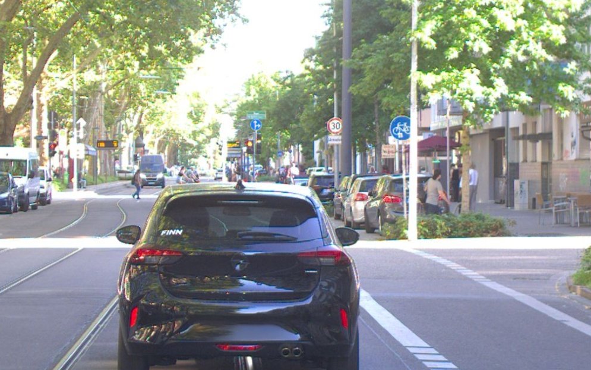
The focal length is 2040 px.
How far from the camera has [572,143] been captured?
6584 centimetres

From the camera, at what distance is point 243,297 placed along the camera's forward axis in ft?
43.9

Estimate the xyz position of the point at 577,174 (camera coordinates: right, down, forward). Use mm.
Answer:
(8933, -327, 64846)

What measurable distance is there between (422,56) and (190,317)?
35.0 m

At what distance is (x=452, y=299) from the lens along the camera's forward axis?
83.8 ft

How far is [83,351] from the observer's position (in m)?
17.3

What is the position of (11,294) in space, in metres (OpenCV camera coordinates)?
(-3.54, 1.35, 25.29)

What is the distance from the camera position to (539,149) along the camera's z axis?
73118mm

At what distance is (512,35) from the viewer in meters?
47.6

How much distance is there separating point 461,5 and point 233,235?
3542 cm

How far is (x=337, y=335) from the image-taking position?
44.2 ft

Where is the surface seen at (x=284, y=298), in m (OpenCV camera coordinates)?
(-0.07, 0.74, 13.46)

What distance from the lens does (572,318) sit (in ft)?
74.5

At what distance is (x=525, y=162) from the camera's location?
79176mm
